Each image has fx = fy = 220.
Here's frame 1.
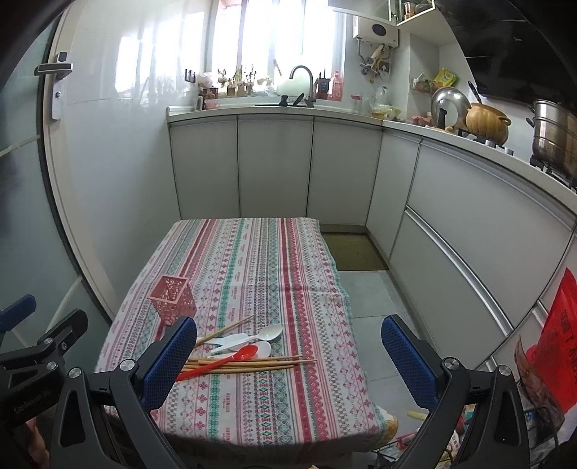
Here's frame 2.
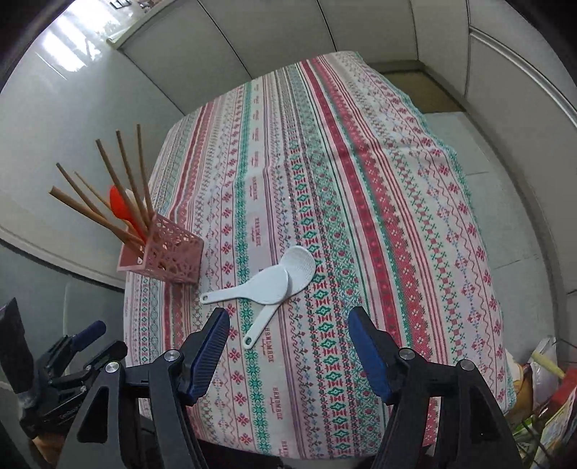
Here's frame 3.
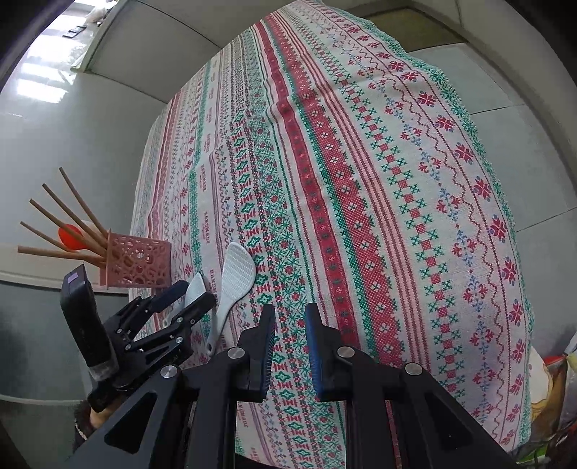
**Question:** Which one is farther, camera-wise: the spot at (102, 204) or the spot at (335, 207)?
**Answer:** The spot at (102, 204)

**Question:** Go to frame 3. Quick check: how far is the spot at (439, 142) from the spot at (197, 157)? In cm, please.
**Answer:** 31.9 cm

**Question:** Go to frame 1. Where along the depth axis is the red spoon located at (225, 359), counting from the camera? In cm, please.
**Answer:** 39.1 cm

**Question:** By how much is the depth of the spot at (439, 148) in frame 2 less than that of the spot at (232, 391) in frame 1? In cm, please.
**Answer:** 12.3 cm

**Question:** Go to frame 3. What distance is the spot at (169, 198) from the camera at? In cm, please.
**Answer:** 31.8 cm

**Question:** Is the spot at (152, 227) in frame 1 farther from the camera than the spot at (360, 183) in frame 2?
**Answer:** Yes

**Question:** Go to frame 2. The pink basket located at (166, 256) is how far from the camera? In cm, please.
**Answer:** 25.1 cm

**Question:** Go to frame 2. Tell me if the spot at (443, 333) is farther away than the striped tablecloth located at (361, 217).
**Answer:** No

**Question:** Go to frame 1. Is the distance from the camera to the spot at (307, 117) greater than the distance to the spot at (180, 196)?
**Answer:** No

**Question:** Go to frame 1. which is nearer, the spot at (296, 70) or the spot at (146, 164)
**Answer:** The spot at (146, 164)

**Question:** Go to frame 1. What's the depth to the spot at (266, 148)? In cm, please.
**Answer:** 111.0 cm

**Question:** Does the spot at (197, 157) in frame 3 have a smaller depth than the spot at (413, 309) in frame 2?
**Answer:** No

